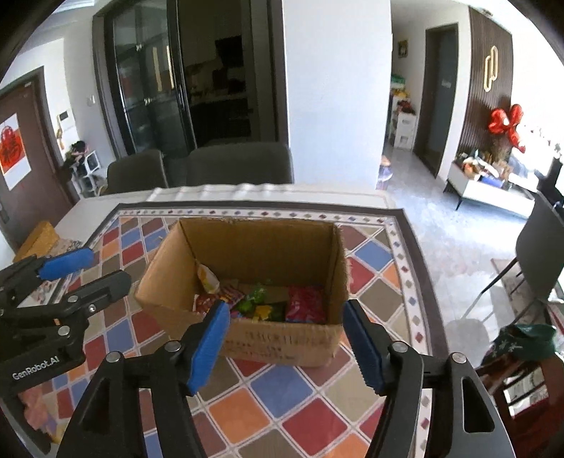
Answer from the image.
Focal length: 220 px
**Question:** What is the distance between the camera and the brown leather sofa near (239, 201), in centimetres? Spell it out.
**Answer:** No brown leather sofa in this image

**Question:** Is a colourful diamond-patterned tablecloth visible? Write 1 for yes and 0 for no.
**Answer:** 1

